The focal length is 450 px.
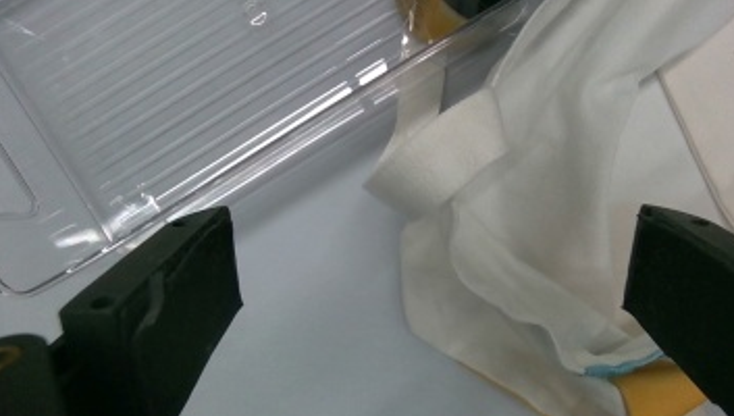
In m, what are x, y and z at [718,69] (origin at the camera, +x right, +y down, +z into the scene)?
(0.191, -0.075, 0.233)

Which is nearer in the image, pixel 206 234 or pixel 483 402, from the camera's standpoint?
pixel 206 234

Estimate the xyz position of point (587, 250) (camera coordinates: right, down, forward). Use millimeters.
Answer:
(93, 18, 185)

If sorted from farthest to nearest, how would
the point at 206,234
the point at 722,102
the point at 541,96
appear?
the point at 722,102 → the point at 541,96 → the point at 206,234

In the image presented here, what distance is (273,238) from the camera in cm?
24.3

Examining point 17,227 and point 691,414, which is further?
point 17,227

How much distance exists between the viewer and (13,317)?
0.813 ft

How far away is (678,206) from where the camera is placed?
23.7cm

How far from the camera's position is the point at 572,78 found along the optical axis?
0.180 meters

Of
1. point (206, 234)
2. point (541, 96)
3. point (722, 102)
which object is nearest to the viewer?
point (206, 234)

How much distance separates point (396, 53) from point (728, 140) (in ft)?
0.613

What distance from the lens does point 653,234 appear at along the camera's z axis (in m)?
0.084

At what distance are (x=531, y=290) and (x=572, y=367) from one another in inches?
1.75

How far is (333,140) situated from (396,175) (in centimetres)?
9.3

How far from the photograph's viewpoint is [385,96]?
0.238m

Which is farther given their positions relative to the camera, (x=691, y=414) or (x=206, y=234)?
(x=691, y=414)

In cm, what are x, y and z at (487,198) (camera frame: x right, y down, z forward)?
(5.9, -0.5, 21.8)

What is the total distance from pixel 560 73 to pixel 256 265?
0.176m

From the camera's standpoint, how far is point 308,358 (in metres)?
0.246

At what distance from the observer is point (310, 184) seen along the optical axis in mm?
241

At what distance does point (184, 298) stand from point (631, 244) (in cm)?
23.8

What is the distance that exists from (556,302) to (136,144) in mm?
223

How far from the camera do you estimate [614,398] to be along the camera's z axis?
17.3 centimetres
